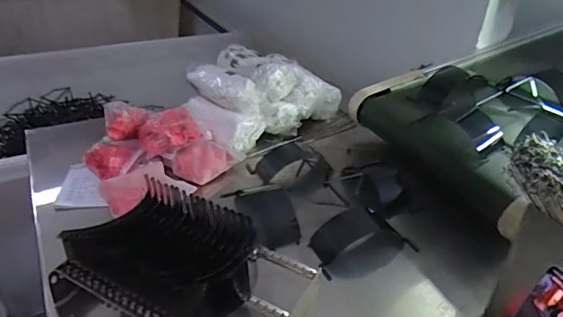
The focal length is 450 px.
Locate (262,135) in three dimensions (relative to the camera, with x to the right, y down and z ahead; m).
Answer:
(-0.042, -0.052, 1.007)

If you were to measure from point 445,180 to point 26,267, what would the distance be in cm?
115.1

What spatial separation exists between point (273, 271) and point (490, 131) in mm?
508

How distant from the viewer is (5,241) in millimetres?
1213

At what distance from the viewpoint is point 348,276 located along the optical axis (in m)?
0.73

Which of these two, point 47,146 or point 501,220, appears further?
point 47,146

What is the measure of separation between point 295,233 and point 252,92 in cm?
33.3

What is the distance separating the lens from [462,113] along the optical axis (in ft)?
2.91

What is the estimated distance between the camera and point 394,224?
824 millimetres

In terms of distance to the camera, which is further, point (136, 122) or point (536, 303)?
point (136, 122)

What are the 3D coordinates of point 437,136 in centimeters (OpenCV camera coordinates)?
(30.1, -4.3, 86.5)

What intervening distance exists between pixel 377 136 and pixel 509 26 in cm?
46.6

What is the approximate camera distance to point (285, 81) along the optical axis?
101.3 centimetres

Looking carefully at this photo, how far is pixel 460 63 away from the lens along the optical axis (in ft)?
3.61

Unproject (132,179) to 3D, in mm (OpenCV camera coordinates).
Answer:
(-270, 38, 810)

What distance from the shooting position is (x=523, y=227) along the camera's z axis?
567 mm

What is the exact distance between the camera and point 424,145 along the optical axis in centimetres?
87.7

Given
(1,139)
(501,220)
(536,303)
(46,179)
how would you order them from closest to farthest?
(536,303), (501,220), (46,179), (1,139)

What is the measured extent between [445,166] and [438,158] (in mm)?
25

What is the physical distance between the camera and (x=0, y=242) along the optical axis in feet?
3.98

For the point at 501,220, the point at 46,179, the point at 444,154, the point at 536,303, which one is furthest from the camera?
the point at 46,179

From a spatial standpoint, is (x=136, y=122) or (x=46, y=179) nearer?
(x=136, y=122)

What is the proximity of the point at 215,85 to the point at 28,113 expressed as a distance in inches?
33.69
